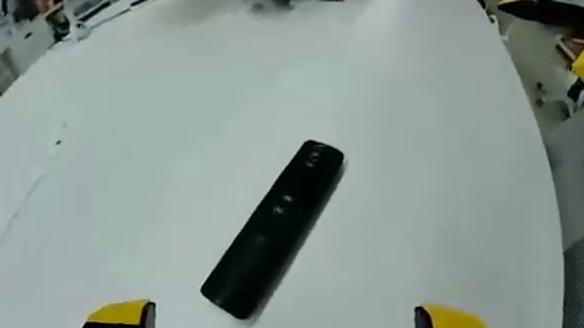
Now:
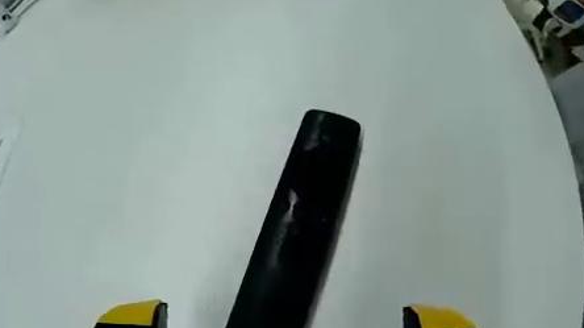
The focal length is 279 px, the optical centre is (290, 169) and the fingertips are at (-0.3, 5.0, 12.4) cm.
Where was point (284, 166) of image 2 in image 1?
[284, 177]
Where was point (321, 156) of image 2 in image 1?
[310, 172]
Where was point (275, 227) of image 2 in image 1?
[265, 216]
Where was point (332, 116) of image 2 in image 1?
[323, 146]
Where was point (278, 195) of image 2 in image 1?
[269, 196]
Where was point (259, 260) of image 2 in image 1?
[245, 237]
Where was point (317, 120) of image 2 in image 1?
[313, 148]
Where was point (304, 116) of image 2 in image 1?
[303, 144]
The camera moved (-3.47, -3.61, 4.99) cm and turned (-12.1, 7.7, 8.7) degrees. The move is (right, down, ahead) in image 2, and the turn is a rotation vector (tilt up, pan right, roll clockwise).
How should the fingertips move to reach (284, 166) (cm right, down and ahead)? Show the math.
In image 1: (284, 177)
Lens distortion: small
Without the rotation = (284, 177) rotated by (12.1, -7.7, -8.7) degrees = (243, 121)
Disparity in y = 121 - 166 = -45 px
Pixels from centre = 121 - 169 = -48 px
Depth = (focal length * move down - pixels from centre * move ahead) / disparity = (279 * (-3.61) - (-48) * 4.99) / (-45) = (-1007.19 - (-239.52)) / (-45) = -767.67 / (-45) = 17.1 cm
Right of the camera = (x - centre x) * depth / focal length = (284 - 290) * 17.1 / 279 = -0.4 cm
Down from the camera = (y - centre y) * depth / focal length = (166 - 169) * 17.1 / 279 = -0.2 cm
Offset = (right, down, depth) - fingertips = (-0.4, -0.2, 17.1) - (-0.3, 5.0, 12.4) = (-0.1, -5.2, 4.7) cm
Is that point where the fingertips would close? no
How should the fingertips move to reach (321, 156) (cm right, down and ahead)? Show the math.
In image 1: (310, 172)
Lens distortion: small
Without the rotation = (310, 172) rotated by (12.1, -7.7, -8.7) degrees = (268, 112)
Disparity in x = 268 - 321 = -53 px
Pixels from centre = 268 - 290 = -22 px
Depth = (focal length * move right - pixels from centre * move ahead) / disparity = (279 * (-3.47) - (-22) * 4.99) / (-53) = (-968.13 - (-109.78)) / (-53) = -858.35 / (-53) = 16.2 cm
Right of the camera = (x - centre x) * depth / focal length = (321 - 290) * 16.2 / 279 = 1.8 cm
Down from the camera = (y - centre y) * depth / focal length = (156 - 169) * 16.2 / 279 = -0.8 cm
Offset = (right, down, depth) - fingertips = (1.8, -0.8, 16.2) - (-0.3, 5.0, 12.4) = (2.1, -5.8, 3.8) cm
Is that point where the fingertips would close? no
